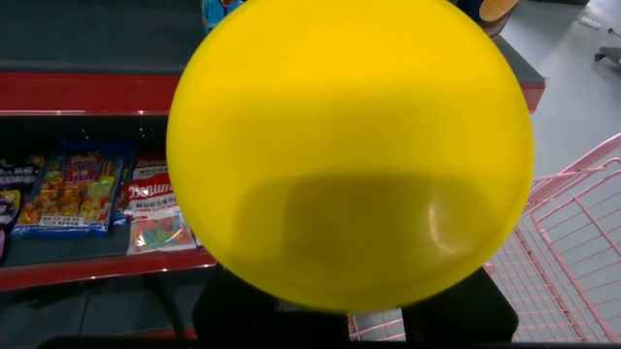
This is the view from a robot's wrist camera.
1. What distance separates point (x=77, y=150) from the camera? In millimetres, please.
approximately 709 millimetres
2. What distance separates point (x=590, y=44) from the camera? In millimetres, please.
approximately 2406 millimetres
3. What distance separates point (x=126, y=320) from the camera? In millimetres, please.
approximately 902 millimetres
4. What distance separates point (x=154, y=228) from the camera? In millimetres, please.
approximately 651 millimetres
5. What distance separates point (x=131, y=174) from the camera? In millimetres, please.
approximately 723 millimetres
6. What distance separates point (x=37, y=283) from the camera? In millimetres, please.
approximately 604 millimetres
